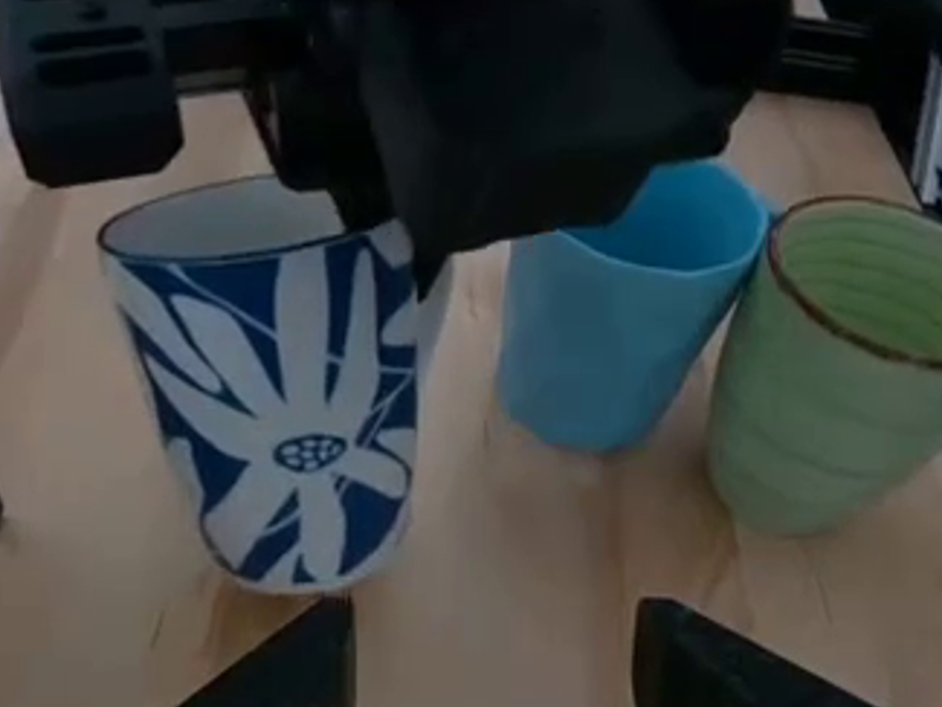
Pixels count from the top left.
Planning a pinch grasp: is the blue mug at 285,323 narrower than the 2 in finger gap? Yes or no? No.
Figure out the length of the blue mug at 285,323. Maybe 4.7 in.
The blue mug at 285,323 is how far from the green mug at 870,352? I get 6.9 in.
